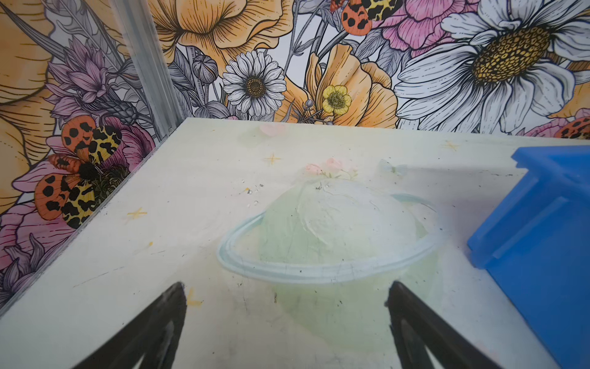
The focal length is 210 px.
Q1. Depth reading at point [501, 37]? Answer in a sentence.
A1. Point [501, 37] has a depth from the camera of 33.7 cm.

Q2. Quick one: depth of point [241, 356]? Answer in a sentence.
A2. From the look of it, point [241, 356] is 15.8 cm from the camera.

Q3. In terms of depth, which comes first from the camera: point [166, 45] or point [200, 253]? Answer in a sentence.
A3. Point [166, 45] and point [200, 253] differ in depth, and the closer of them is point [200, 253].

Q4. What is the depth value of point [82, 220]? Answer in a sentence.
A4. Point [82, 220] appears at a camera distance of 30.2 cm.

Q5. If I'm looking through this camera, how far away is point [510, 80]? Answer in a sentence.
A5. In camera coordinates, point [510, 80] has a depth of 37.3 cm.

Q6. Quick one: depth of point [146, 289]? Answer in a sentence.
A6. The distance between the lens and point [146, 289] is 19.2 cm.

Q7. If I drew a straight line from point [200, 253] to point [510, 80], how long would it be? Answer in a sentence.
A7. The vector from point [200, 253] to point [510, 80] has a length of 57.1 cm.

